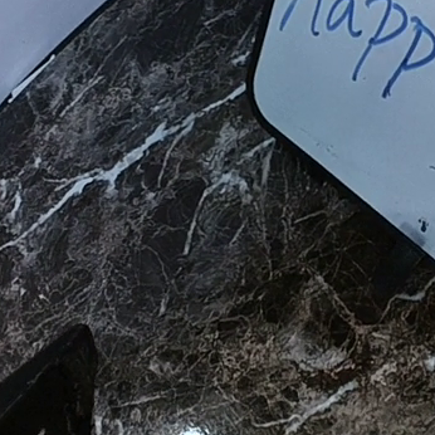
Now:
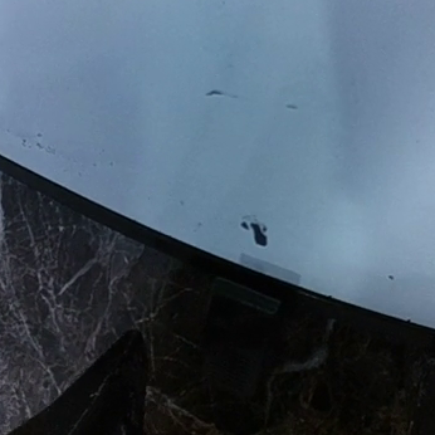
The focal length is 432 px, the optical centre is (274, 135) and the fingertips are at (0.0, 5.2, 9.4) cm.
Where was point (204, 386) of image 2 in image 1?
[357, 292]
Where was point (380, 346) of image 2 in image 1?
out of view
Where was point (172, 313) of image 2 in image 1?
[357, 250]
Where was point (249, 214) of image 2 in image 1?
[424, 216]
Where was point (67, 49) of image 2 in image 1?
[371, 120]
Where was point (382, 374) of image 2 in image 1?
out of view
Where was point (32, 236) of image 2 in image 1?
[286, 186]
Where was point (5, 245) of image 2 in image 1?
[266, 186]
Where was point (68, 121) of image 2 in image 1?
[355, 146]
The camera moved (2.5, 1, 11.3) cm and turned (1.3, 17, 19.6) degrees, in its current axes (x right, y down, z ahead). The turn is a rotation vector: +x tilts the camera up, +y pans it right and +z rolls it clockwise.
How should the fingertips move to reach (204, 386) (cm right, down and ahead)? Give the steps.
In image 1: (357, 292)
Lens distortion: too large to triangulate
Depth ≈ 10.1 cm
Right of the camera ≈ -1.9 cm
Down from the camera ≈ 6.7 cm
Offset = (right, down, depth) − fingertips = (-1.9, 6.7, 10.1) − (0.0, 5.2, 9.4) = (-1.9, 1.5, 0.7) cm
If I closed now, would that point be between the fingertips? maybe
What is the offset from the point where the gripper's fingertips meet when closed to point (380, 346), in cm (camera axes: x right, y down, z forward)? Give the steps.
In image 1: out of view, so can't triangulate
Depth ≈ 9.9 cm
Right of the camera ≈ 2.7 cm
Down from the camera ≈ 5.4 cm
Offset = (right, down, depth) − fingertips = (2.7, 5.4, 9.9) − (0.0, 5.2, 9.4) = (2.7, 0.2, 0.5) cm
If I closed now, would that point be between the fingertips? maybe
